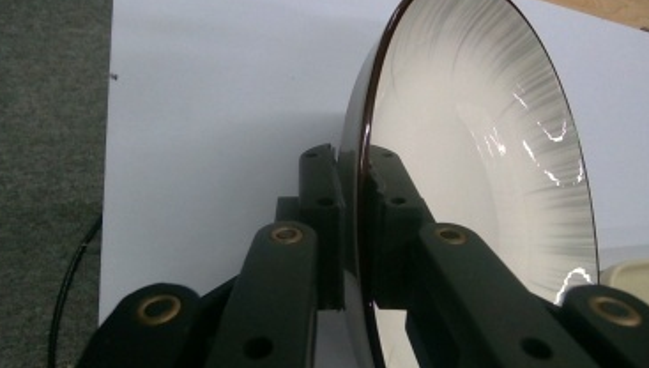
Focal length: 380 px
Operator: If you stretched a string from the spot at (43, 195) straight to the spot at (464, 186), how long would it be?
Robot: 781 mm or so.
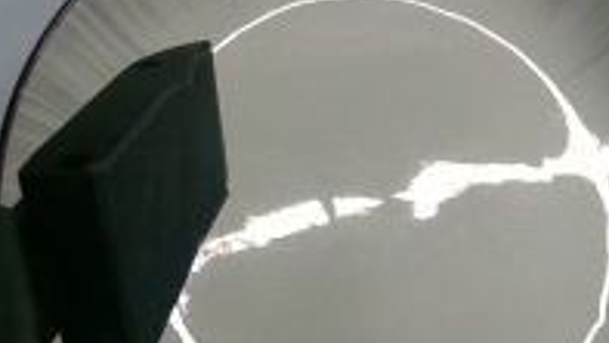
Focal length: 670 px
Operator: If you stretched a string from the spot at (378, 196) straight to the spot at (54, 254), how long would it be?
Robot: 112 mm or so.
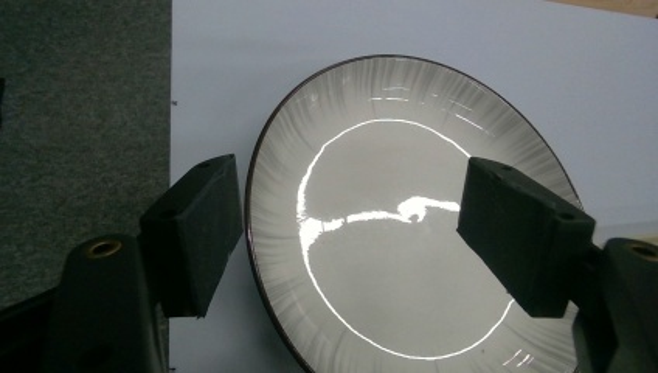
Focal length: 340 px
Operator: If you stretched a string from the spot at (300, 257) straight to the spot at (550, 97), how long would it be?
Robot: 241 mm or so.
